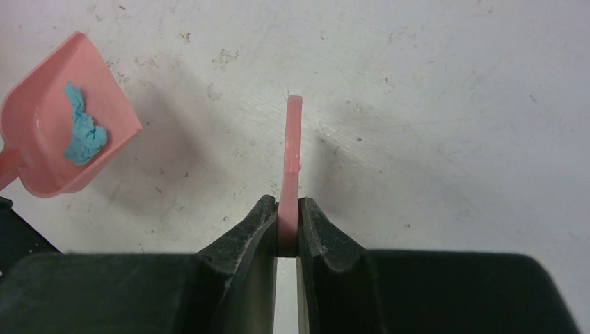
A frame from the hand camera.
Estimate the straight-line distance from the gripper tips to the pink brush @ (287,212). (in m) -> 0.018
How far away does the dustpan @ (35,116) sit from the point where this was shot? (in m) -> 0.323
Tell me whether the dustpan is left or right of the end effector. -> left
